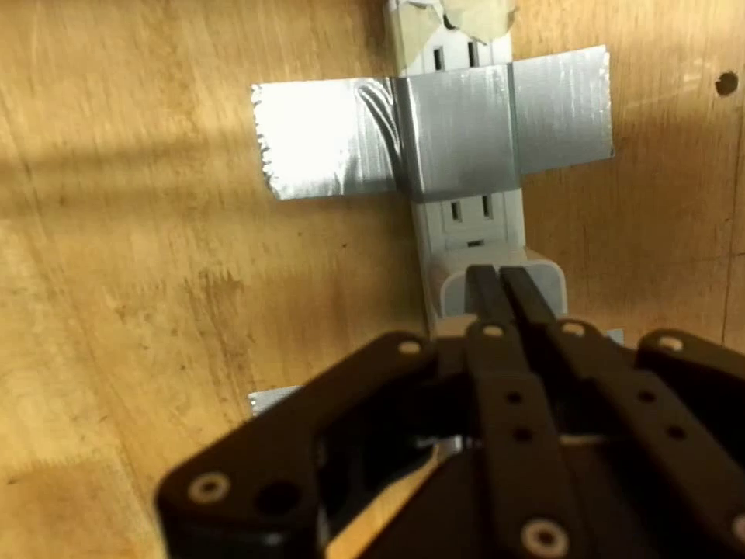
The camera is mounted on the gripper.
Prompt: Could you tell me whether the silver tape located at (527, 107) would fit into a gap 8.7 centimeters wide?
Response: yes

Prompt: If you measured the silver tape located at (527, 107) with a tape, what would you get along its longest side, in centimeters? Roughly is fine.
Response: close to 15 centimeters

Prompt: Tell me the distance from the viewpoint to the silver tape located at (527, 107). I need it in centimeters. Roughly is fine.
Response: Maybe 25 centimeters.

